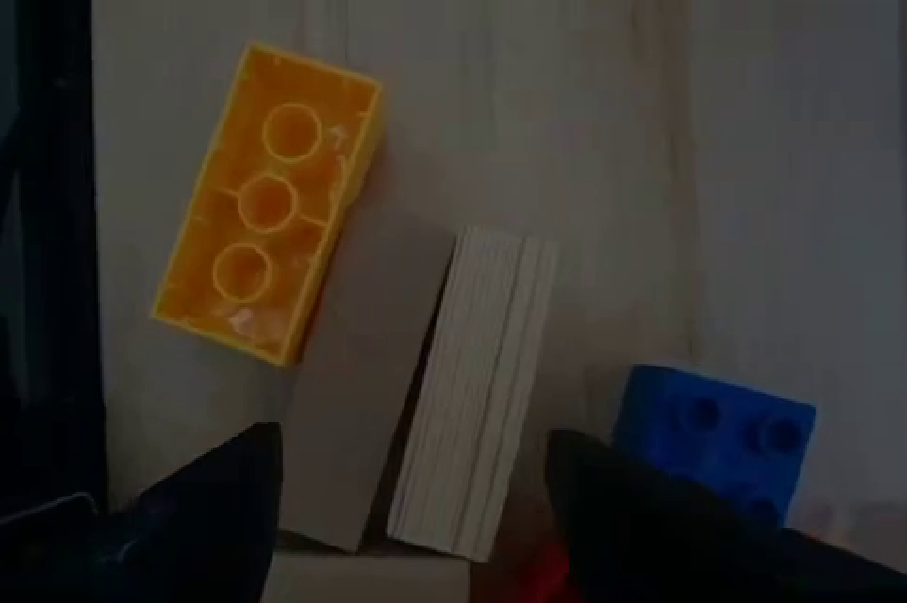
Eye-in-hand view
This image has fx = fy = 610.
Q1. Depth reading at the yellow brick seen at (268, 198)? Measure in centimeters.
A1. It's 13.3 centimetres away.

Q2. For my lab report, what is the width of the yellow brick seen at (268, 198)? Measure in centimeters.
A2. About 3.3 centimetres across.

Q3. So how far away from us is the blue brick seen at (717, 438) in this picture? Measure in centimeters.
A3. Close to 12.2 centimetres.

